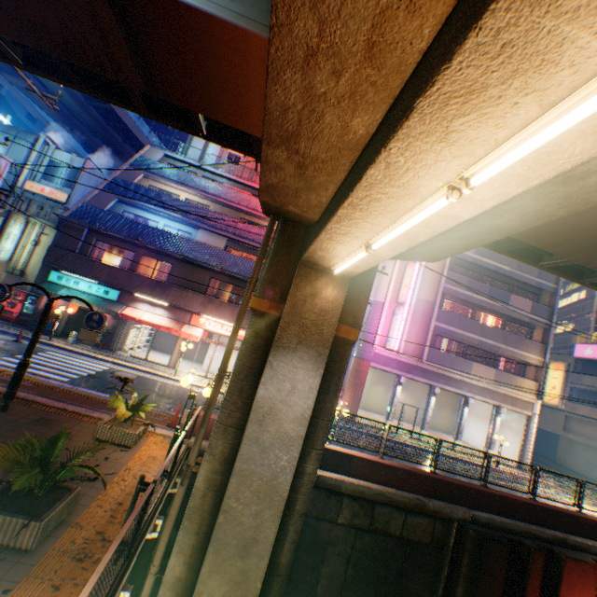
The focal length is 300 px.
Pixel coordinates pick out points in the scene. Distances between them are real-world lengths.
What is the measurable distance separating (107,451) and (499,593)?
43.9ft

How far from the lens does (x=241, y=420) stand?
7891 millimetres

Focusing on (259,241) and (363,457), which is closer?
(363,457)

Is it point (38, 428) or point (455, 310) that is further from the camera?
point (455, 310)

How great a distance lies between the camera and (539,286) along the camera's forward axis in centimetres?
2489

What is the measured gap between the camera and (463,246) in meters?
5.94

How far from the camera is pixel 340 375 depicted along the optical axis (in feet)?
27.8

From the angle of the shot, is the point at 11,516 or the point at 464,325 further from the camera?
the point at 464,325

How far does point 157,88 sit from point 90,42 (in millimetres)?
1043

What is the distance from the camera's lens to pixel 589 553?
37.6ft

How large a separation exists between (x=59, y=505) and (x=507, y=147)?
761 cm

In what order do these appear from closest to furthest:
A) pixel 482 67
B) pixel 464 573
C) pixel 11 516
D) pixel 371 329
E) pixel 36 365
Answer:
1. pixel 482 67
2. pixel 11 516
3. pixel 464 573
4. pixel 36 365
5. pixel 371 329

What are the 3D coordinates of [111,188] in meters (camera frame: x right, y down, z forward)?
(-13.59, -7.96, 21.69)

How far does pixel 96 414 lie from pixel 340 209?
9790 millimetres

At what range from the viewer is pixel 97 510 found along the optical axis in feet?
18.1

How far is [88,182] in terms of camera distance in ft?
74.8

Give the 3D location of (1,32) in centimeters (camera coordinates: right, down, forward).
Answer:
(-521, -467, 524)

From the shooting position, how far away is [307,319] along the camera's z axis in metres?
8.05

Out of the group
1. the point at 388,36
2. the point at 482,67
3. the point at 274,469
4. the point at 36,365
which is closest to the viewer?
the point at 482,67

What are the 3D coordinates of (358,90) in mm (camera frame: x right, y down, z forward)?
(653, -2253, 3240)

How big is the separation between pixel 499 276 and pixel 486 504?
20.3 m

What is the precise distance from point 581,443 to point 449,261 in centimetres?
2708

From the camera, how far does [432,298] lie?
2341cm
